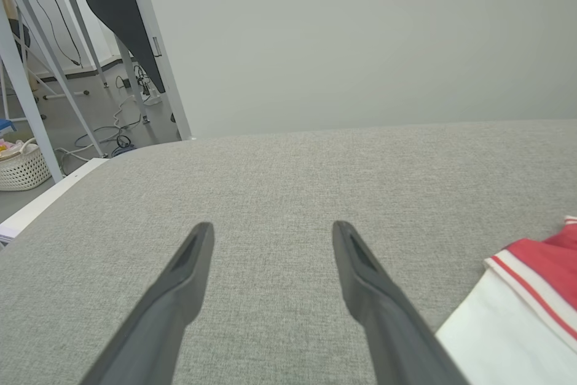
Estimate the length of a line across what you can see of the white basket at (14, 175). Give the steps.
True size ≈ 13.2 cm
Opposite edges: (5, 158), (22, 190)
Apparent size = √((22 − 5)² + (190 − 158)²) = 36 px
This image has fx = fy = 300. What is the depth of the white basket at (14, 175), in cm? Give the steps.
Distance = focal length × true size / apparent size = 300 × 13.2 / 36 = 110.0 cm
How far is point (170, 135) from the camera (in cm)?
143.4
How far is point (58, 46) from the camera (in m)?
2.221
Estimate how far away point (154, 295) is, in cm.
7.3
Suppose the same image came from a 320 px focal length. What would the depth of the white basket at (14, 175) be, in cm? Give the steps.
Distance = focal length × true size / apparent size = 320 × 13.2 / 36 = 117.3 cm
